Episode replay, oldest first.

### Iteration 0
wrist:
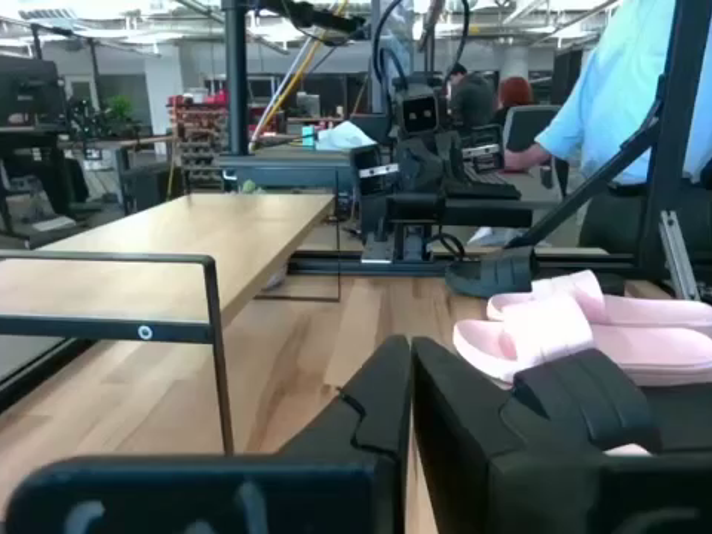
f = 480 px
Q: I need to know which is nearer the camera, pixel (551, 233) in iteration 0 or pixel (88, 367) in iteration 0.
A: Pixel (88, 367) in iteration 0

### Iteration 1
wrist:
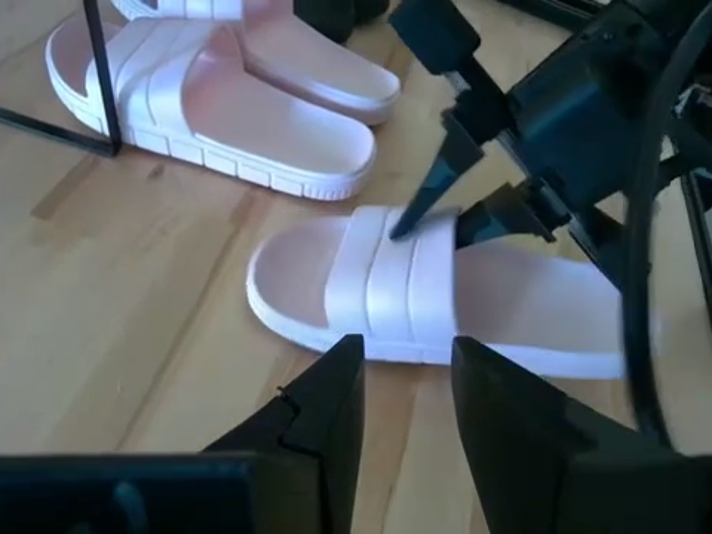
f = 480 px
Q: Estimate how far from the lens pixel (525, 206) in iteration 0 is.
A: ~75.1cm

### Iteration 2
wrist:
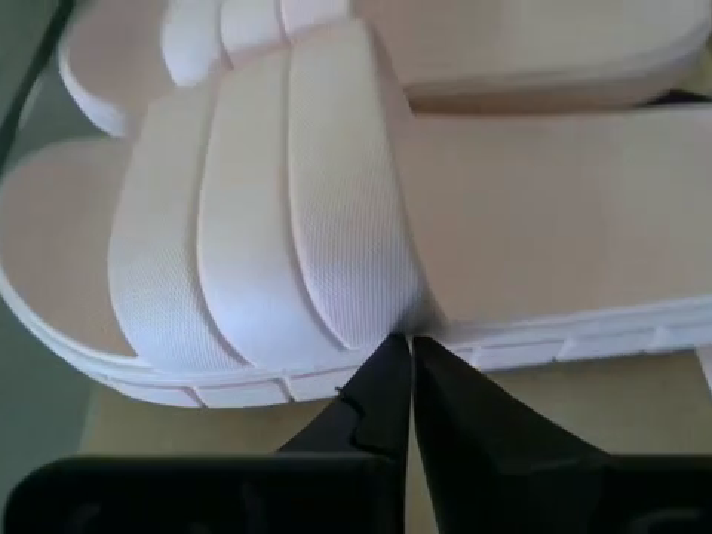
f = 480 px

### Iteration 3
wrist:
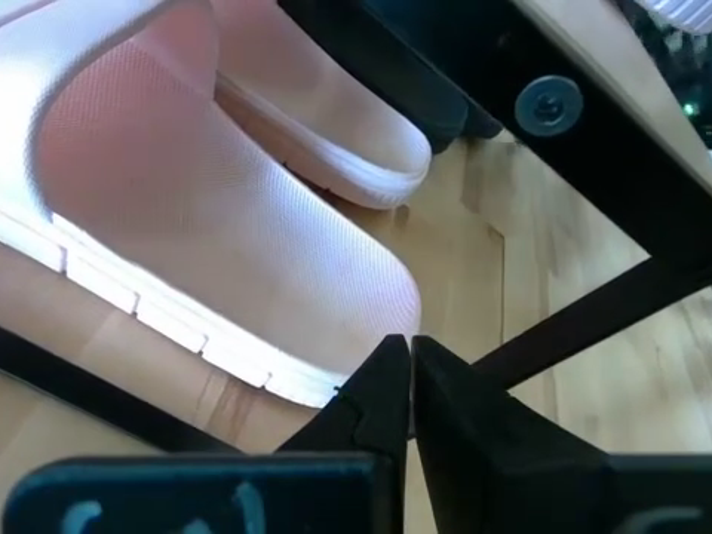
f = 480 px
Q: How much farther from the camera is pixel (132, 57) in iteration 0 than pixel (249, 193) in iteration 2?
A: 360.5cm
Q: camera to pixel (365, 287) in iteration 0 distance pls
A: ~70.1cm
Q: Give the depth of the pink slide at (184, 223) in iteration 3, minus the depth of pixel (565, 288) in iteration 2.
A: 3.9cm
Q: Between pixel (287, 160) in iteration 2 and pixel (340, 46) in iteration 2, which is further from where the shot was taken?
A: Pixel (340, 46) in iteration 2
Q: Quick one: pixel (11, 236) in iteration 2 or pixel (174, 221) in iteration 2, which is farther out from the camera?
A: Pixel (11, 236) in iteration 2
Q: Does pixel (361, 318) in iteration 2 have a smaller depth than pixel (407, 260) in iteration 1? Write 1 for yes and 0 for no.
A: 1
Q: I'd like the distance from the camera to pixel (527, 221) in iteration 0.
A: ~74.8cm
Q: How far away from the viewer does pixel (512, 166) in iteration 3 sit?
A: ~44.7cm
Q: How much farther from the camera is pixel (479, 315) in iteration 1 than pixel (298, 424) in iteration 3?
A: 12.4cm
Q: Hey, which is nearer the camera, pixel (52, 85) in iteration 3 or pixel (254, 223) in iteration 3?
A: Pixel (52, 85) in iteration 3
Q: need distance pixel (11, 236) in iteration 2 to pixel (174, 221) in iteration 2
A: ~6.7cm
